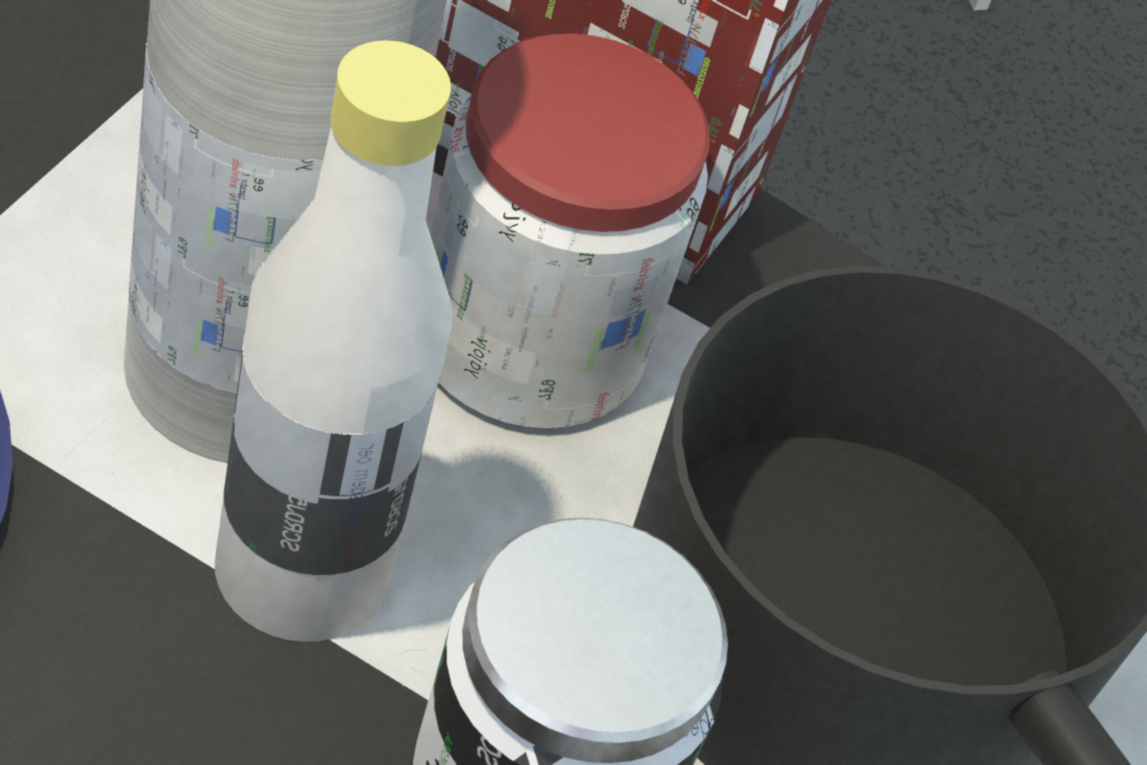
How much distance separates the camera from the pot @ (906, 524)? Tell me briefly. About 0.850 m from the camera.
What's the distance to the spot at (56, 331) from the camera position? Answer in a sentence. The camera is 0.835 m from the spot at (56, 331).
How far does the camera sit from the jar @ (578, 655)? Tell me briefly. Estimated at 0.620 m.
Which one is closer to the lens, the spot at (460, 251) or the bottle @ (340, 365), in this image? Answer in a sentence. The bottle @ (340, 365) sits closer.
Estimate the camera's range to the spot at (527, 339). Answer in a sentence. The depth is 0.805 m.
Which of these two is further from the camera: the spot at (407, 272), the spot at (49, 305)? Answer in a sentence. The spot at (49, 305) is deeper.
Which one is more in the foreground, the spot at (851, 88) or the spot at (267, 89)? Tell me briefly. Closer: the spot at (267, 89)
